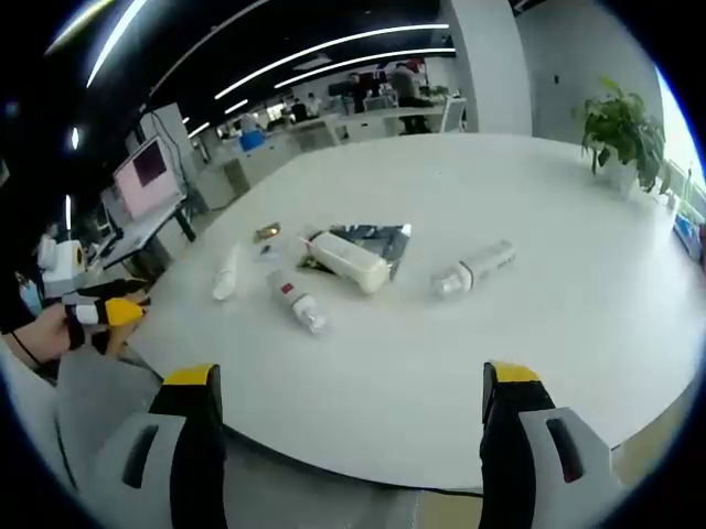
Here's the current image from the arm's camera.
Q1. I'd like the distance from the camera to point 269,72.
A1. 161.7 in

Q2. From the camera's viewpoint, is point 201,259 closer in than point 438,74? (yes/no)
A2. Yes

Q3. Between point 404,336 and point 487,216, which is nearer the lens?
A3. Point 404,336

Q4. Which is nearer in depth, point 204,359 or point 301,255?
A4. Point 204,359

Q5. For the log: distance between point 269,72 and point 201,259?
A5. 246.2 in

